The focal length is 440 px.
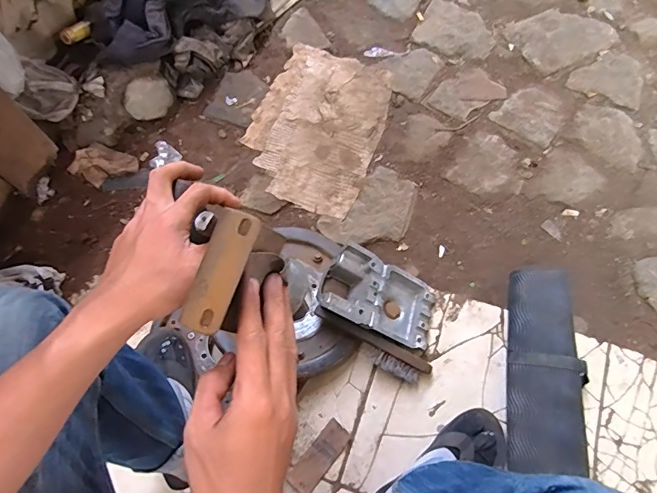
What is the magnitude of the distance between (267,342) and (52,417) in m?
0.152

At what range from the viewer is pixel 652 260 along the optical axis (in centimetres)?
87.7

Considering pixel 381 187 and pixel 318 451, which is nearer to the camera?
pixel 318 451

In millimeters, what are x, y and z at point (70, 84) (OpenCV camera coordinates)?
(-558, -351, 950)

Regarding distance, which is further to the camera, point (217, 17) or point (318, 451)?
point (217, 17)

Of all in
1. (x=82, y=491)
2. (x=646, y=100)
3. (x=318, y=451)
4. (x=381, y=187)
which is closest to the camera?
(x=82, y=491)

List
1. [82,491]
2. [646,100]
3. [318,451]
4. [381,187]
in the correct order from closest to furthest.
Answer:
[82,491] < [318,451] < [381,187] < [646,100]

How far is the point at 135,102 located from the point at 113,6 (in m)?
0.198

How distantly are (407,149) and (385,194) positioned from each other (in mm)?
137

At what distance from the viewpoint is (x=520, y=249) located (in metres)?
0.922

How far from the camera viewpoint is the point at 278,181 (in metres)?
0.976

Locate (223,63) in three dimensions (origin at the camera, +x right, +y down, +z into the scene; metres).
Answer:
(-0.258, -0.451, 1.079)

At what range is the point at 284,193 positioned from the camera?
962 mm

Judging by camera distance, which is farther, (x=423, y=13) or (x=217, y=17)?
(x=423, y=13)

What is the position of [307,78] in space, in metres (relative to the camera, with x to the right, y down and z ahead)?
(-0.052, -0.414, 1.079)

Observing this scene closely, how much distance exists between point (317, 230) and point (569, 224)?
1.759 ft

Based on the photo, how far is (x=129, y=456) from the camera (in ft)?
1.798

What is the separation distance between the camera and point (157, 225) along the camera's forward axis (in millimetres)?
341

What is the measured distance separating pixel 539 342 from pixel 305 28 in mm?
945

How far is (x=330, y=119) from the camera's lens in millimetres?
1035

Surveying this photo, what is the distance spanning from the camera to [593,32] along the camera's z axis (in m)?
1.124

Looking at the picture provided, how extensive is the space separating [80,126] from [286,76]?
484mm

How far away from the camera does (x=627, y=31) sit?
1151 mm
